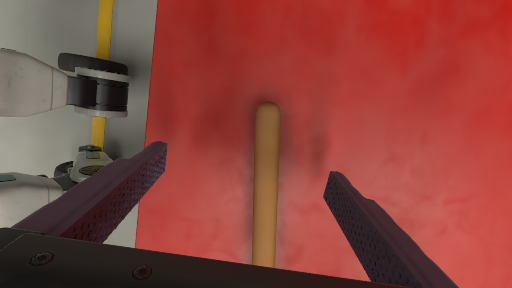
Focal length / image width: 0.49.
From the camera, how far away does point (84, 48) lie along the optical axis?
1.00 meters

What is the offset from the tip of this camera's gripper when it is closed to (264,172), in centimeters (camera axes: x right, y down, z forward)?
(1.4, 0.3, 1.4)

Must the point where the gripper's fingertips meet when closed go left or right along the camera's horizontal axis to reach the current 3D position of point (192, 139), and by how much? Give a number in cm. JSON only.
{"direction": "left", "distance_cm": 5.1}

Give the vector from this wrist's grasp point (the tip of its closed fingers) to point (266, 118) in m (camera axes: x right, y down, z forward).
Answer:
(0.015, -0.042, 0.006)

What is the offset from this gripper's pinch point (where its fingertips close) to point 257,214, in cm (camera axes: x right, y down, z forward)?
(0.8, 4.1, 2.3)

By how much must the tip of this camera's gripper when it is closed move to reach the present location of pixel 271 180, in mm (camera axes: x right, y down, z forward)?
(20, 10, 16)

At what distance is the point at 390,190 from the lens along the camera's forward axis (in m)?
0.25

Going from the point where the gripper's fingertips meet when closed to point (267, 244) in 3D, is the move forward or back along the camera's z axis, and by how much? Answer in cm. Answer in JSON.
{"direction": "forward", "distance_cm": 2.5}

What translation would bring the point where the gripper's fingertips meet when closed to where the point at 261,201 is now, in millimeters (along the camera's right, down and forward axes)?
(11, 29, 19)

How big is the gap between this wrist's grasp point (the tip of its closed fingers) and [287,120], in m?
0.06

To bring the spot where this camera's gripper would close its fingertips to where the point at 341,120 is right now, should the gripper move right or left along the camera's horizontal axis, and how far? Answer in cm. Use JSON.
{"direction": "right", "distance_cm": 8.5}

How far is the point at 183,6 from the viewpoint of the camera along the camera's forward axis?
0.706 ft

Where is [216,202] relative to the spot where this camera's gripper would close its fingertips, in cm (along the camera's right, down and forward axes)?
(-3.1, 3.4, 3.9)

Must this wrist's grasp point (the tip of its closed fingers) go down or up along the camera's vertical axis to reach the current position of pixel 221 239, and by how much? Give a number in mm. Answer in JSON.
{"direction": "down", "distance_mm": 71}

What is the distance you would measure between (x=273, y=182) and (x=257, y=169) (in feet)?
0.06

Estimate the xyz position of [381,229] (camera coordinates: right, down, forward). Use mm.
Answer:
(63, 43, 131)

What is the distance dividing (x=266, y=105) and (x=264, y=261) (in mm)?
139

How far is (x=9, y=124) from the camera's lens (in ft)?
3.40

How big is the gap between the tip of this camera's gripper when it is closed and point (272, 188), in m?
0.03

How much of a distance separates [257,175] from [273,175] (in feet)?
0.04
